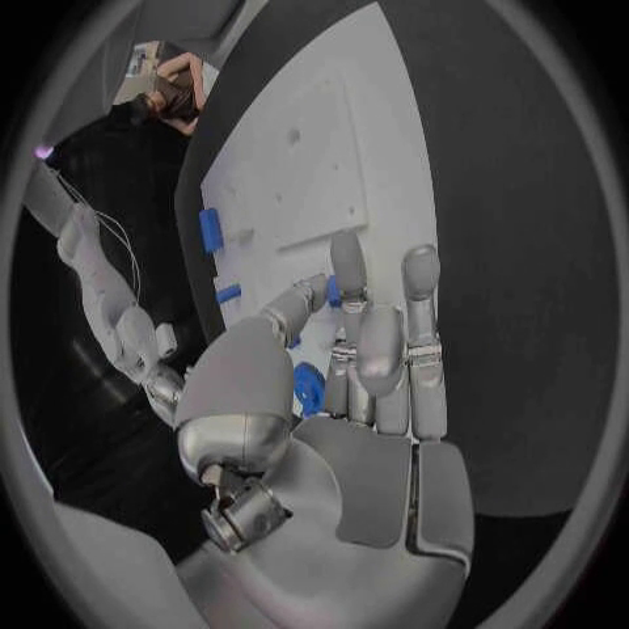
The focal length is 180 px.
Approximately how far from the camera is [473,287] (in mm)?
97

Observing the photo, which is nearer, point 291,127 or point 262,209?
point 291,127

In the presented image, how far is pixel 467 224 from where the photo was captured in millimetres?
89

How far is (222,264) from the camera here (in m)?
0.297

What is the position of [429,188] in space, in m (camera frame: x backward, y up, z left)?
(-0.096, 0.068, -0.076)

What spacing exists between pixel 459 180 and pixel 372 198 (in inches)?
2.54

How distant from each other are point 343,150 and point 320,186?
0.032 meters

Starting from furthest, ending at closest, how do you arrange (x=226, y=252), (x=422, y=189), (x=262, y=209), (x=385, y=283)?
(x=226, y=252) > (x=262, y=209) > (x=385, y=283) > (x=422, y=189)

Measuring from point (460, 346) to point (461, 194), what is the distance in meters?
0.091

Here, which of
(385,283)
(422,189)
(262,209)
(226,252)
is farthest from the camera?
(226,252)

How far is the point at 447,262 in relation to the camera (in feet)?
0.348

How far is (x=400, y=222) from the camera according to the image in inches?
4.54

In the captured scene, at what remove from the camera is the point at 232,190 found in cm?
22.0

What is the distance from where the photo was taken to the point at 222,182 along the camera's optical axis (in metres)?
0.236

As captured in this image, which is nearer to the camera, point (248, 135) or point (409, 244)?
point (409, 244)

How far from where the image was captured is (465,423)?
0.403 feet

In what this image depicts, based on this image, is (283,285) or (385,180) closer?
(385,180)

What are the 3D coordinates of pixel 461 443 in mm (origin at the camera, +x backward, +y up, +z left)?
(-130, -110, -151)

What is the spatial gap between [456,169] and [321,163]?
0.104 meters

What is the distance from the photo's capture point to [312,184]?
5.57 inches

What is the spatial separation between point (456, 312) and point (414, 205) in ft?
0.233

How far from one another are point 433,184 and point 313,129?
0.342 feet

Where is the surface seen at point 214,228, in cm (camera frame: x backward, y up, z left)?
(-25.9, 11.4, 17.4)
